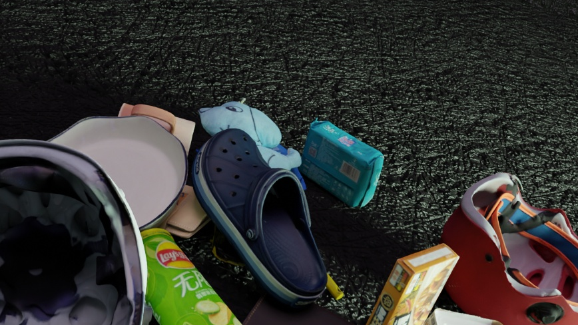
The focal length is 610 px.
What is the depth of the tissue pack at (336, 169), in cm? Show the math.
Endpoints: (304, 145), (376, 187)
Actual span ≈ 12.9 cm
Span in the image = √((376 − 304)² + (187 − 145)²) = 83 px
Depth = focal length × actual span ÷ span in the image = 610 × 12.9 ÷ 83 = 94.8 cm
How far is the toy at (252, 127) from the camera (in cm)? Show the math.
Endpoints: (198, 109), (301, 164)
Actual span ≈ 16.7 cm
Span in the image = √((301 − 198)² + (164 − 109)²) = 117 px
Depth = focal length × actual span ÷ span in the image = 610 × 16.7 ÷ 117 = 87.1 cm
